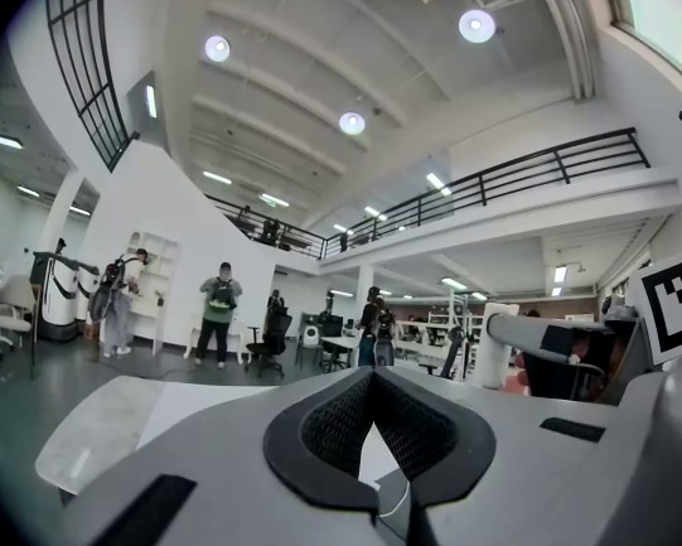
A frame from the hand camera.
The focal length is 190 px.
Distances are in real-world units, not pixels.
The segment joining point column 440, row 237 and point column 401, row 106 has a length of 394.6cm.
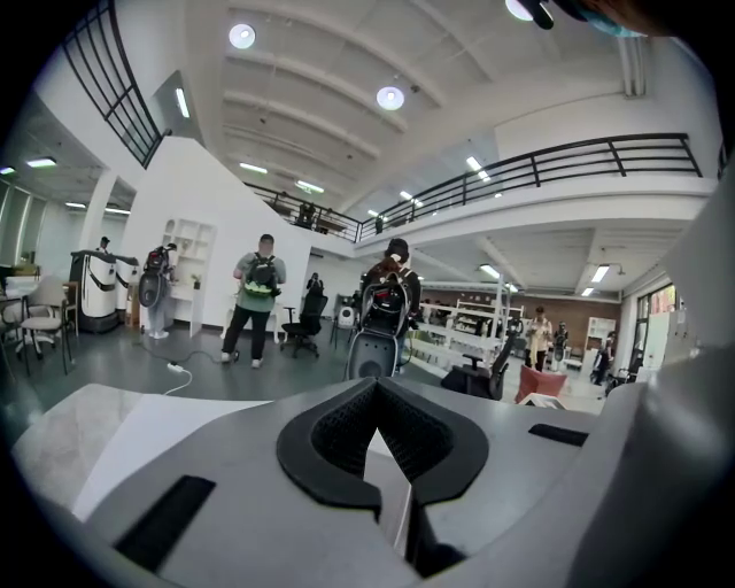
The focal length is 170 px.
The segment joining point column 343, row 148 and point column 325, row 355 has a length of 647.8cm.
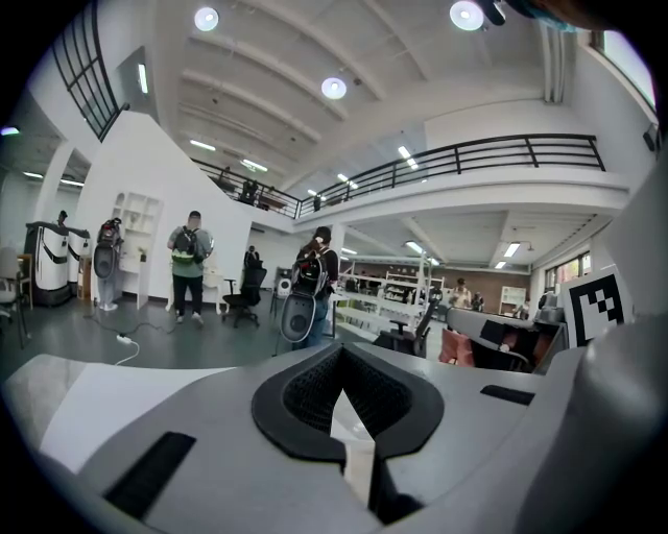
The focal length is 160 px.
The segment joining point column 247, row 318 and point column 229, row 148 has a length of 716.4cm.
